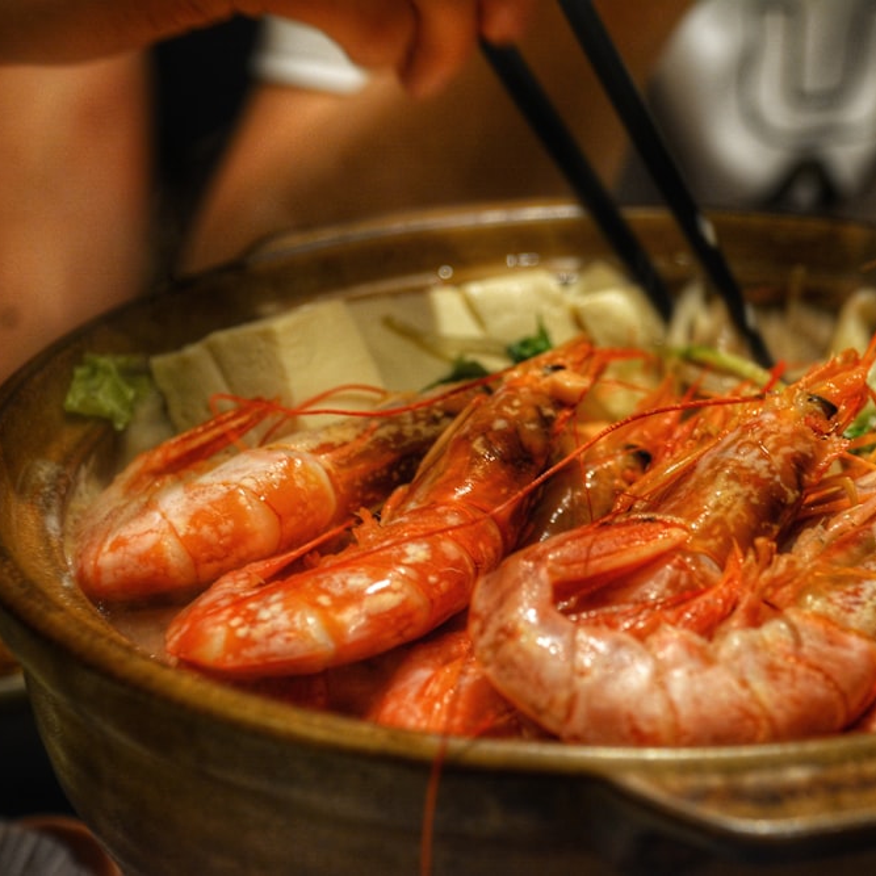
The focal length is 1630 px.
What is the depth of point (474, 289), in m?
0.503
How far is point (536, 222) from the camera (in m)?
0.522
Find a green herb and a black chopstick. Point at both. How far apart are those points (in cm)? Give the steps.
Green herb: pixel (108, 388), depth: about 43.4 cm
Black chopstick: pixel (577, 170), depth: about 48.5 cm
Offset in the image plane: about 14.2 cm
Depth offset = 48.5 - 43.4 = 5.1 cm
Distance = sqrt(offset in the image plane^2 + depth offset^2) = sqrt(14.2^2 + 5.1^2) = 15.1 cm
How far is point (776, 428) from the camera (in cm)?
40.4
